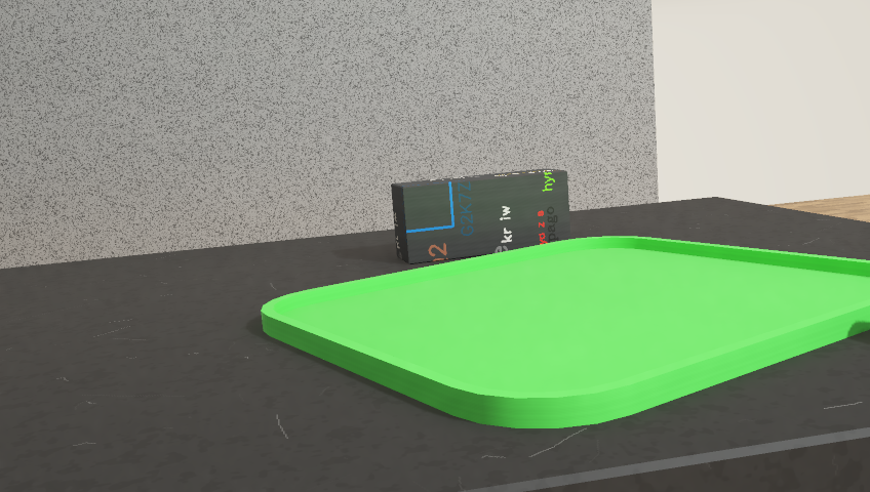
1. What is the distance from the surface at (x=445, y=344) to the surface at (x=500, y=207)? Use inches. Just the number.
9.5
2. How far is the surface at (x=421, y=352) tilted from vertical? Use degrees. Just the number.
90
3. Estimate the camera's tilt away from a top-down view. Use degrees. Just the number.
81
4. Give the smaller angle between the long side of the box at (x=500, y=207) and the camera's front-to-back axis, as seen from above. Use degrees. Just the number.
75
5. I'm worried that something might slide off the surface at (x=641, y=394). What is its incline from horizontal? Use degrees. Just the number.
90
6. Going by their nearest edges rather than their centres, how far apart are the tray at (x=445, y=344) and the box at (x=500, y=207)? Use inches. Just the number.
1.3
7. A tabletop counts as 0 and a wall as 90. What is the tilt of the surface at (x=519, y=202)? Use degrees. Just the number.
90
